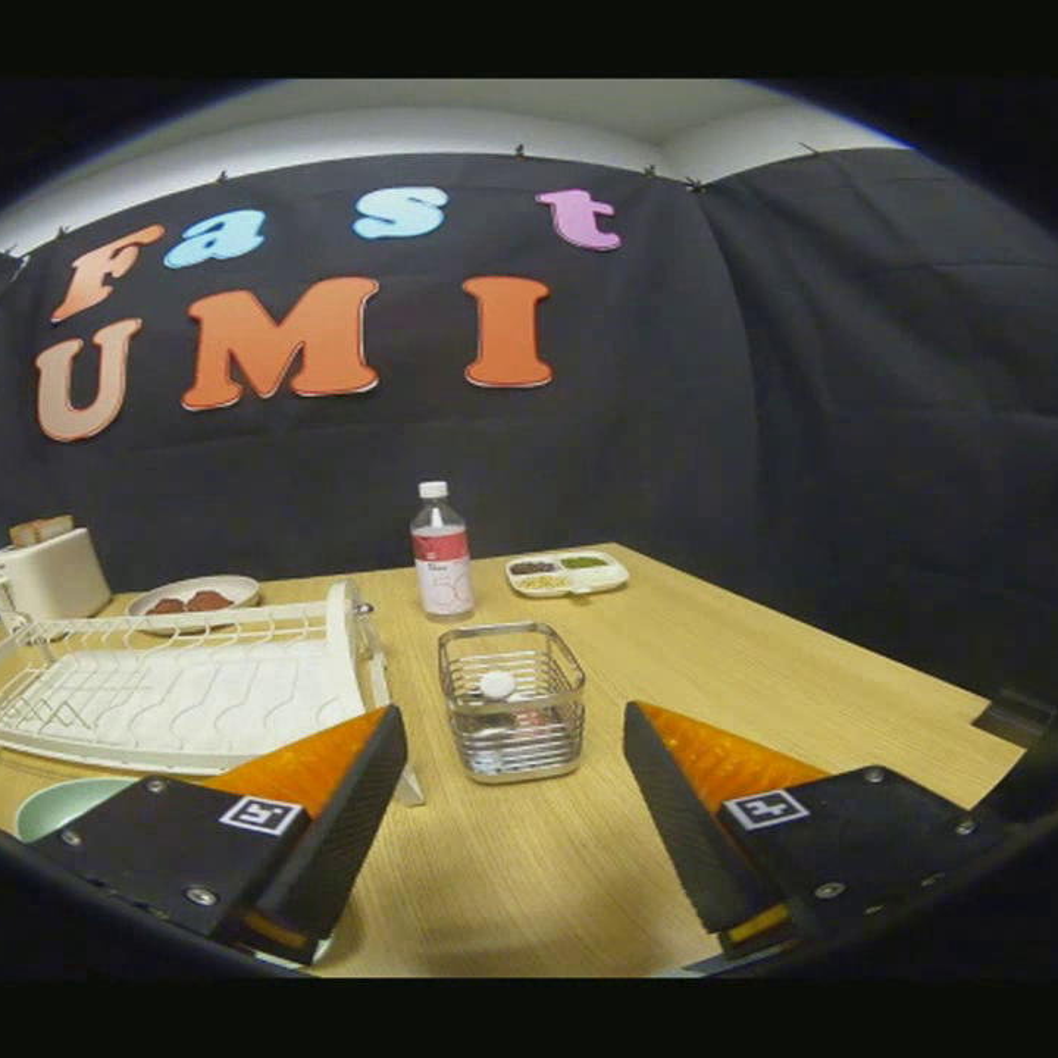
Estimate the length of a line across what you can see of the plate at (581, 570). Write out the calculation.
Actual span ≈ 16.5 cm
Edge pixels: (507, 578), (625, 568)
Apparent span = √((625 − 507)² + (578 − 568)²) = 118 px
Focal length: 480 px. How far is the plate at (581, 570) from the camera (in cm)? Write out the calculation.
Depth = focal length × actual span / apparent span = 480 × 16.5 / 118 = 67.1 cm
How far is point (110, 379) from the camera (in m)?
0.59
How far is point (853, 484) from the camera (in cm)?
69.1
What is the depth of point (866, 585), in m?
0.70
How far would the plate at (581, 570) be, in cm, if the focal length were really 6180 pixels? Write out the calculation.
Depth = focal length × actual span / apparent span = 6180 × 16.5 / 118 = 864.2 cm
